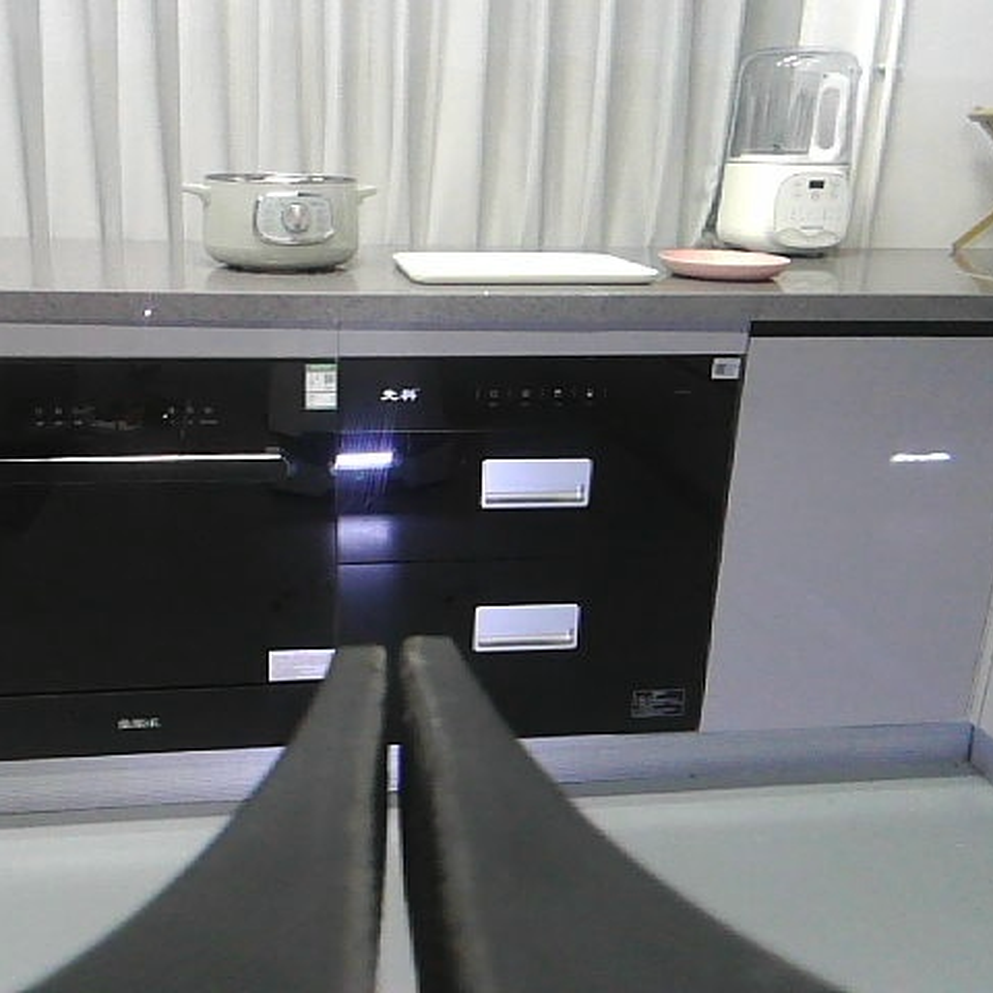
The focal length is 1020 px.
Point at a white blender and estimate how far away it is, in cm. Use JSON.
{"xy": [785, 201], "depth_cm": 182.3}
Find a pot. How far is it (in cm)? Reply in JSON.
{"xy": [274, 222], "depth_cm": 148.2}
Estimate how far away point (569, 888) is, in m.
0.069
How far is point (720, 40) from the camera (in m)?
1.936
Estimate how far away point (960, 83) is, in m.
1.991
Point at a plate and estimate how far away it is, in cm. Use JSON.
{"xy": [702, 263], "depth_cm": 153.4}
